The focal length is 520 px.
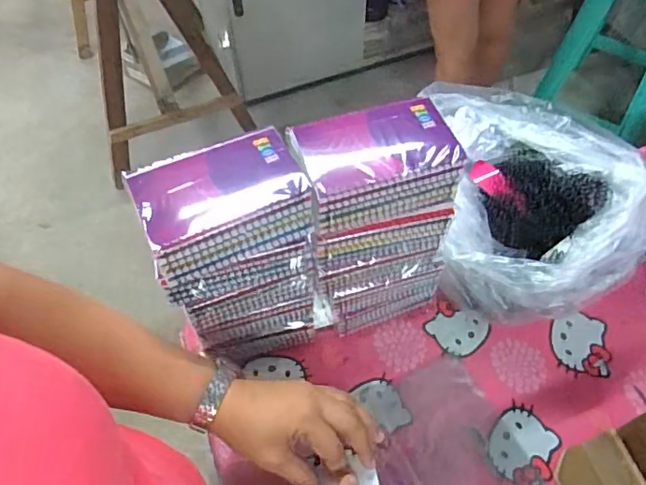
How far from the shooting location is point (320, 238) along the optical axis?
18.45 inches

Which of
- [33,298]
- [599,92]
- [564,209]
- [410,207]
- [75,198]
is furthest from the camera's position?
[599,92]

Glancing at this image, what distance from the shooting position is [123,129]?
149.5 cm

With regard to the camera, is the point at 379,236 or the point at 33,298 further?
the point at 379,236

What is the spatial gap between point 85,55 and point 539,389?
2031 millimetres

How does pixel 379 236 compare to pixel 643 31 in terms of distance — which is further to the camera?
pixel 643 31

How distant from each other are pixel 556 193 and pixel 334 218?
1.014 feet

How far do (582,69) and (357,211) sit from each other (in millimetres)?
1822

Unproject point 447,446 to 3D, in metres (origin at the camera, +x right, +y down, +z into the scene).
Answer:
(0.138, 0.226, 0.577)

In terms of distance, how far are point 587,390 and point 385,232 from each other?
33.1 cm

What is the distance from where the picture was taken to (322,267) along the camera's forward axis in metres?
0.515

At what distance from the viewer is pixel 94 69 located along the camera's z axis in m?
1.989

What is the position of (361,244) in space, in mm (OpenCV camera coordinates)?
(37, 2, 493)

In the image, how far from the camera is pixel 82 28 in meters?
1.934

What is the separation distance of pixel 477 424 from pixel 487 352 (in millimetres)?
90

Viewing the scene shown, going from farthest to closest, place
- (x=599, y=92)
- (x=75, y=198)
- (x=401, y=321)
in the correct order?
(x=599, y=92), (x=75, y=198), (x=401, y=321)

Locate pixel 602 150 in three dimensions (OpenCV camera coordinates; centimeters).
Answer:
(33.0, -10.9, 61.5)

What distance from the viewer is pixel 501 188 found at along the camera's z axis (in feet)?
2.043

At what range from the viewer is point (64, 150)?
1.843m

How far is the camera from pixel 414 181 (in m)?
0.439

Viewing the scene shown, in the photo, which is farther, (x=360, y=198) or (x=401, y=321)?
(x=401, y=321)

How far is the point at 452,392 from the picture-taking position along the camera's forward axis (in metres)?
0.607

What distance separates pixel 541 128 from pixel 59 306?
55.7 centimetres
